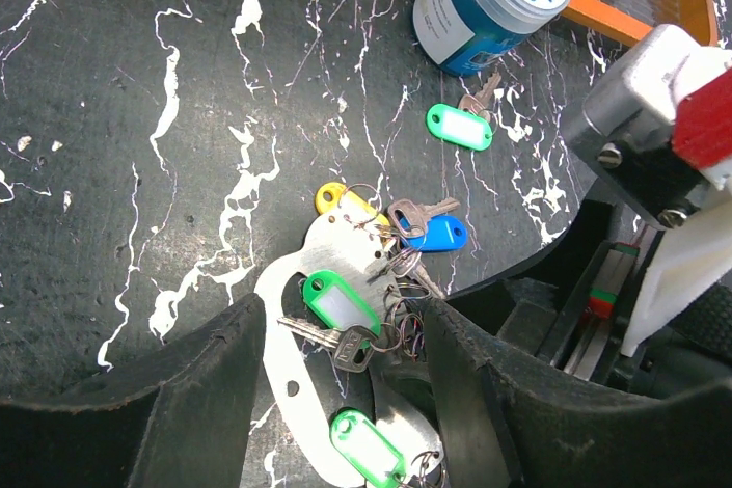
Turned a quarter turn clockwise, would the blue-and-white can at pixel (470, 32) sit above the green key tags at pixel (339, 303) in the picture?
a) yes
b) no
b
If the photo were cut vertically halfway between the blue-and-white can at pixel (470, 32) and the green key tags at pixel (339, 303), would the green key tags at pixel (339, 303) be on the left or right piece?
a) right
b) left
b
